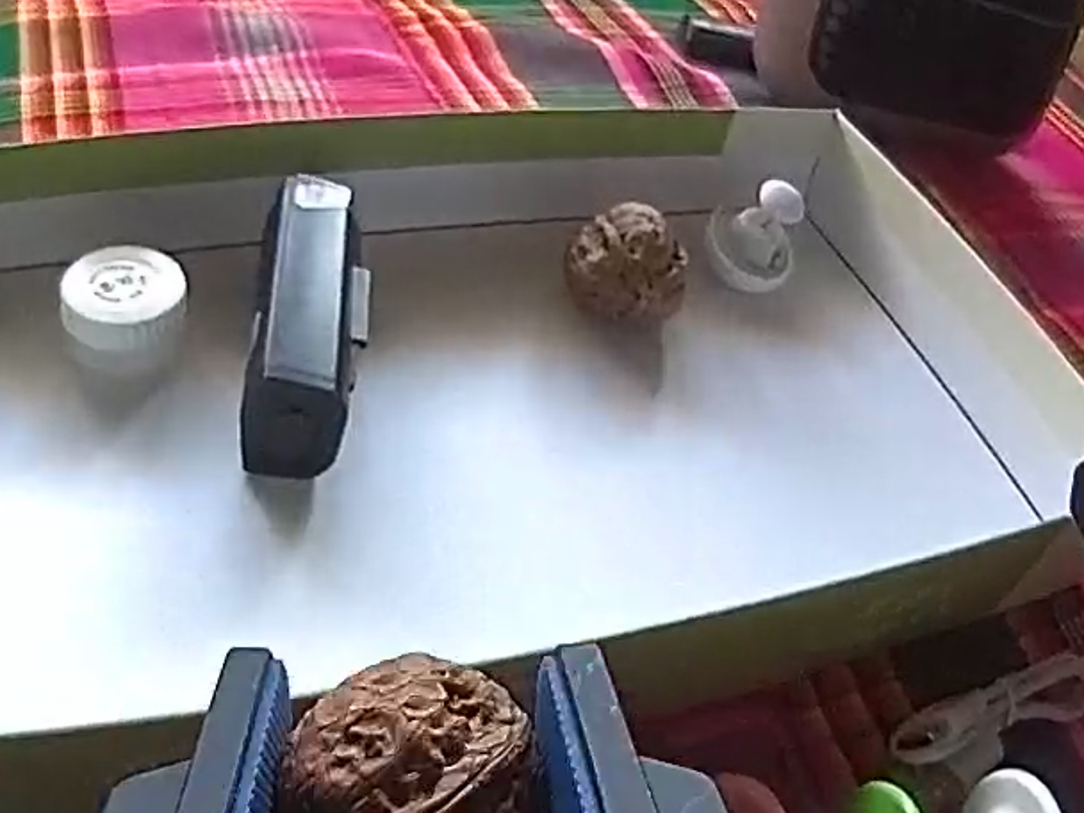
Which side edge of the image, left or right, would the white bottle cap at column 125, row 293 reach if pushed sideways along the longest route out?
Right
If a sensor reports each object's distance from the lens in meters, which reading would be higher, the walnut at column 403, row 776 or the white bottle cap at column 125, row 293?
The white bottle cap
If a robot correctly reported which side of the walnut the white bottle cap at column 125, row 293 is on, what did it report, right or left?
Left
